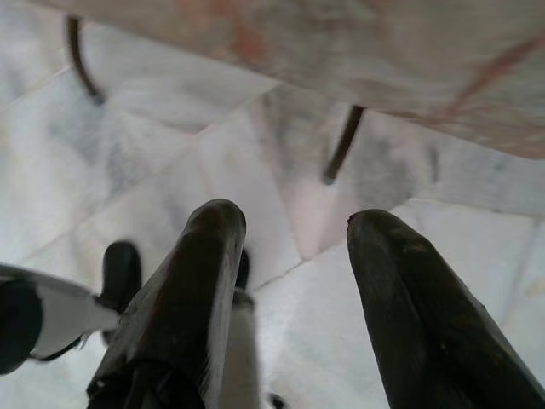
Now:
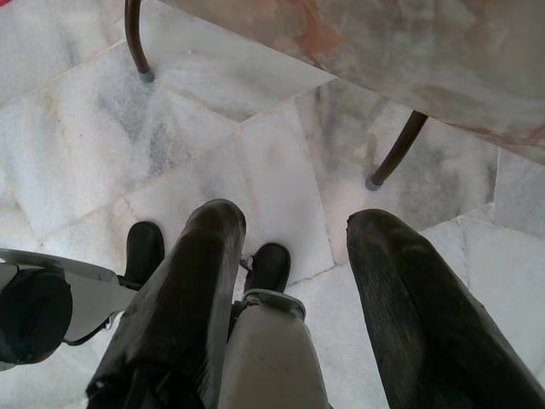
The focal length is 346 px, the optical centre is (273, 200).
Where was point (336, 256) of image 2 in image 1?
[303, 251]
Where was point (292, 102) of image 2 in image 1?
[242, 110]
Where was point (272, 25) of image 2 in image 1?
[208, 37]
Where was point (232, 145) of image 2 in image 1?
[189, 157]
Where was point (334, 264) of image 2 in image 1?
[301, 260]
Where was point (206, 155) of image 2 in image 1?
[165, 170]
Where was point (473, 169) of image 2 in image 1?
[418, 155]
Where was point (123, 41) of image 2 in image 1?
[68, 67]
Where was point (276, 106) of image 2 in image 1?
[228, 115]
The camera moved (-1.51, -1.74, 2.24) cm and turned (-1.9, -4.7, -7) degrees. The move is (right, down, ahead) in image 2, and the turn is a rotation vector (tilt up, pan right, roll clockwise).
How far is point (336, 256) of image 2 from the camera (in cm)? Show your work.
Match in image 1: (303, 251)
Lens distortion: small
With the camera's turn undone = (303, 251) rotated by (1.9, 4.7, 7) degrees = (326, 245)
Parallax in y = 245 − 256 = -11 px
Pixels from centre = 245 − 200 = 45 px
Depth = (focal length × move down − pixels from centre × move ahead) / parallax = (346 × (-1.74) − 45 × 2.24) / (-11) = (-602.04 − 100.8) / (-11) = -702.84 / (-11) = 63.9 cm
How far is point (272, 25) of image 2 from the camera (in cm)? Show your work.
Match in image 1: (208, 37)
Lens distortion: small
With the camera's turn undone = (208, 37) rotated by (1.9, 4.7, 7) degrees = (257, 19)
Parallax in x = 257 − 272 = -15 px
Pixels from centre = 257 − 273 = -16 px
Depth = (focal length × move right − pixels from centre × move ahead) / parallax = (346 × (-1.51) − (-16) × 2.24) / (-15) = (-522.46 − (-35.84)) / (-15) = -486.62 / (-15) = 32.4 cm
